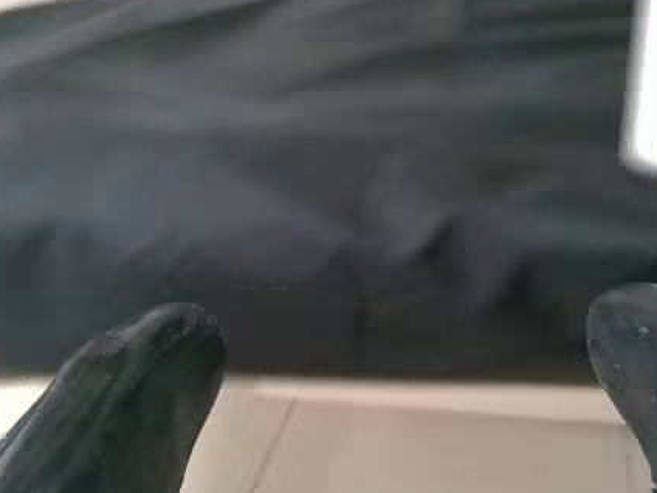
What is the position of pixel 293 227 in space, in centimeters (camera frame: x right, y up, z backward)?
(-1.1, 0.6, -20.9)

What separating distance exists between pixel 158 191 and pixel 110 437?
173mm

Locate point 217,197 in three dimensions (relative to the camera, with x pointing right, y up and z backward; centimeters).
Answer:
(-3.9, 1.7, -22.3)

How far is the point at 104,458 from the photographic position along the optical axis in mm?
66

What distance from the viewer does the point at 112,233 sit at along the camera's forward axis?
0.227m

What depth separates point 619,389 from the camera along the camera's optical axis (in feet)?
0.296

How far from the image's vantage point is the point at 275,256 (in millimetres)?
209

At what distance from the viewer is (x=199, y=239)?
0.218m

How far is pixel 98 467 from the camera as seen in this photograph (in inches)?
2.56

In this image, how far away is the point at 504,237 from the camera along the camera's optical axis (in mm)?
186

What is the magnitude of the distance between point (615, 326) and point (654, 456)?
0.061 feet

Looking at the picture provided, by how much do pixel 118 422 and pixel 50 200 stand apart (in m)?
0.193

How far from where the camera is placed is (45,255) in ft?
0.772

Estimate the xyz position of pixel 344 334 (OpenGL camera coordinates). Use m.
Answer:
(0.006, -0.030, -0.213)

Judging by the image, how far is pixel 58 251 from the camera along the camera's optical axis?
0.765 feet
